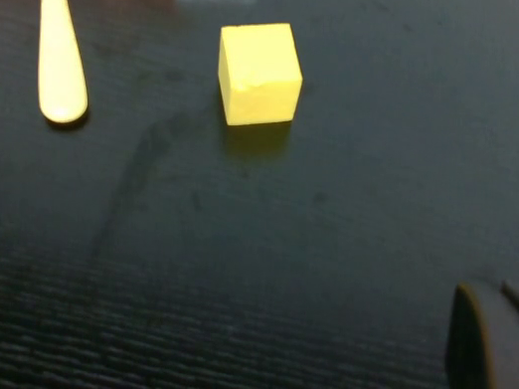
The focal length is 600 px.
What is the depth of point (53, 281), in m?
0.266
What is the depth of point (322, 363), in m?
0.263
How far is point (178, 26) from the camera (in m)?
0.346
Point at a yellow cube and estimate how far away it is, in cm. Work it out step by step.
Position in the image: (259, 72)
Endpoints: (257, 25), (263, 123)
Apparent span = √((263 − 257)² + (123 − 25)²) = 98 px
Physical span ≈ 5.0 cm
Distance from the camera = focal length × physical span ÷ apparent span = 600 × 5.0 ÷ 98 = 30.6 cm
